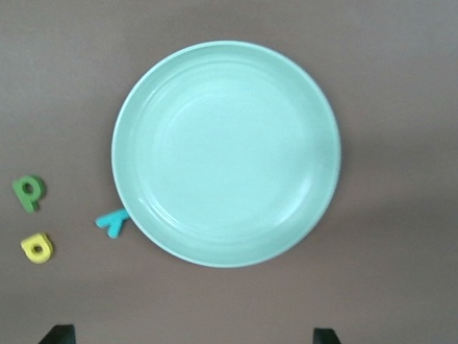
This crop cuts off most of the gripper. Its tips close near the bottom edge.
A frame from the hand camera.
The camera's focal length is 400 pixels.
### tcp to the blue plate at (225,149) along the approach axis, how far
Projected onto the approach axis, the distance from the fingertips to the blue plate at (225,149) comes to 21.5 centimeters.

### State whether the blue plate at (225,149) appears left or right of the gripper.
From the hand's current position, the blue plate at (225,149) is to the right.

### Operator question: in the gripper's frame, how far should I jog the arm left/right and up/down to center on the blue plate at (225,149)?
The sideways and vertical offset from the gripper's axis to the blue plate at (225,149) is 1.4 centimeters right and 7.3 centimeters up.

